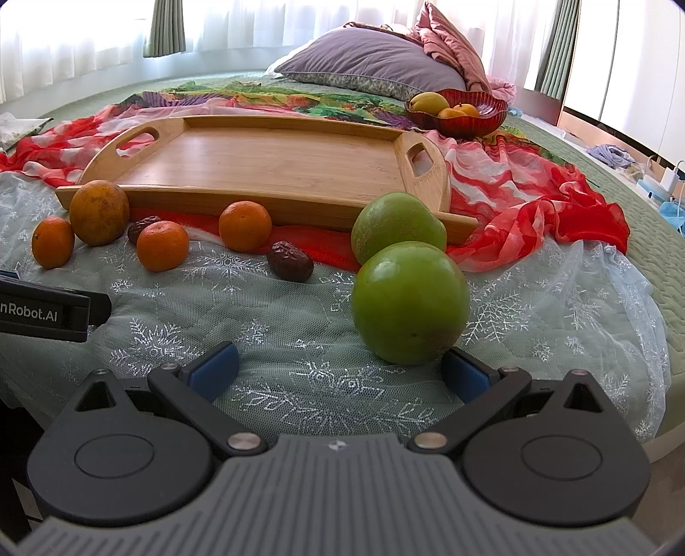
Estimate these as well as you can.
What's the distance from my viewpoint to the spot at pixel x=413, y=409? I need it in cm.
12.4 centimetres
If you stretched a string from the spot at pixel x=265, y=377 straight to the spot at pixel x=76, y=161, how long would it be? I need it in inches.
16.5 inches
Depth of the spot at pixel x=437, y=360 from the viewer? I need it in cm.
14.3 centimetres
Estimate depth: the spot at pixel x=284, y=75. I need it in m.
0.981 metres
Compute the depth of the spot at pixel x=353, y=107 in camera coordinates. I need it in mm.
566 millimetres
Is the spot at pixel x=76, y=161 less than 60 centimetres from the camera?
Yes
